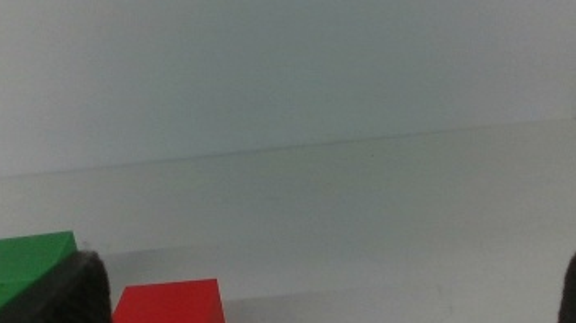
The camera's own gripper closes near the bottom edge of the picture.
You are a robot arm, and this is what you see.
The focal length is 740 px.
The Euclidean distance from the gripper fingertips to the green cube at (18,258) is 36 centimetres.
